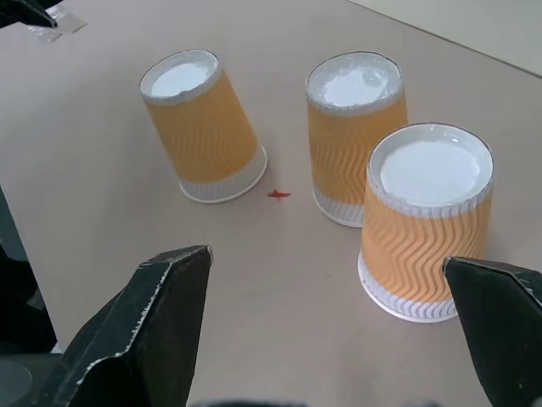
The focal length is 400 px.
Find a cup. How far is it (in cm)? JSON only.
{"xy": [218, 159], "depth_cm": 27.9}
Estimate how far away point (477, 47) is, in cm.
36.8
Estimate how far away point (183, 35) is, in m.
0.493
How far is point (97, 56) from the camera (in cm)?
50.3
